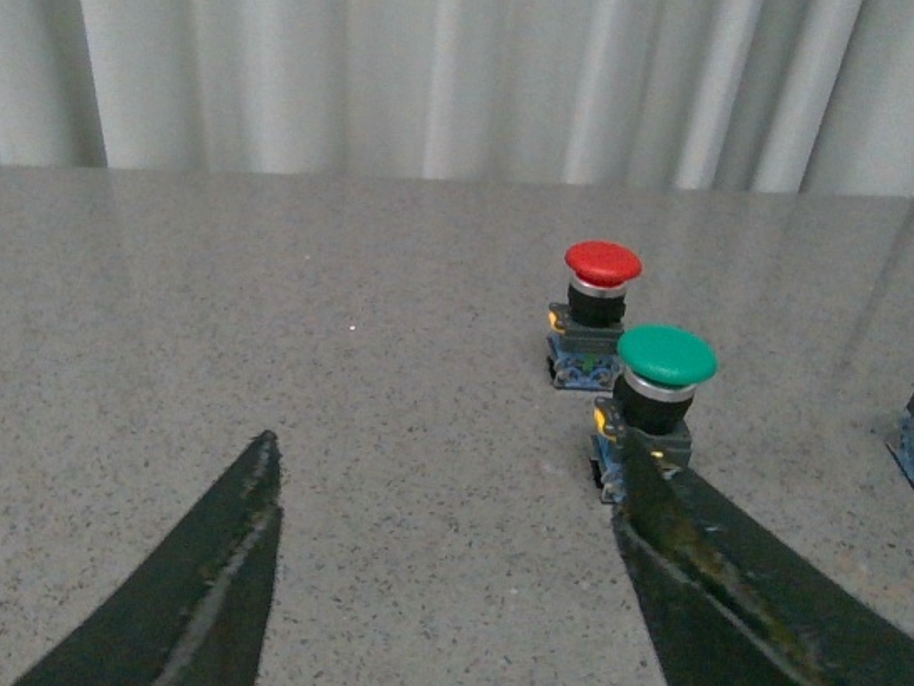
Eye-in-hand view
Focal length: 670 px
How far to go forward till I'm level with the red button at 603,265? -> about 22.3 centimetres
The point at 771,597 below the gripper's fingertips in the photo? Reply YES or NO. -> YES
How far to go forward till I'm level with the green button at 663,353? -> about 13.8 centimetres
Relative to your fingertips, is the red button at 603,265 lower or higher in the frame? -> higher
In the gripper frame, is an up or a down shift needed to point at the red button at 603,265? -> down
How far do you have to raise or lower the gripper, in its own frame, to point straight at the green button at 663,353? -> down: 7.9 centimetres
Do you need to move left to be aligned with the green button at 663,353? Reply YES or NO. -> NO
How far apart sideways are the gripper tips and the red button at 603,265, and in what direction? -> right: 10.5 centimetres
